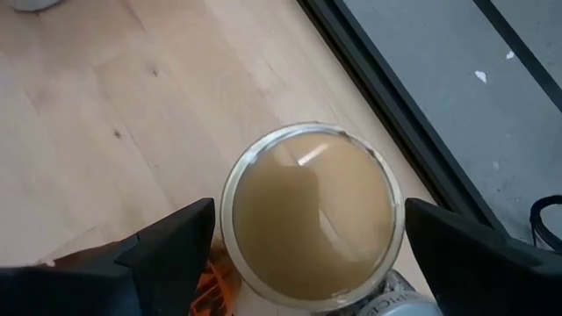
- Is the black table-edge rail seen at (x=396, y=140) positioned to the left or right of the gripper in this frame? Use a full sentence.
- Relative to the end effector, the black table-edge rail seen at (x=396, y=140) falls on the right.
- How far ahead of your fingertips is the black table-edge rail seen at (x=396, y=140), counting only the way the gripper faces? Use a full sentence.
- The forward offset of the black table-edge rail seen at (x=396, y=140) from the gripper's fingertips along the tool axis is 10.2 centimeters.
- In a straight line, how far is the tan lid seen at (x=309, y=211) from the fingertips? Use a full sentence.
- Distance from the claw tips to the tan lid seen at (x=309, y=211) is estimated at 2.3 centimeters.
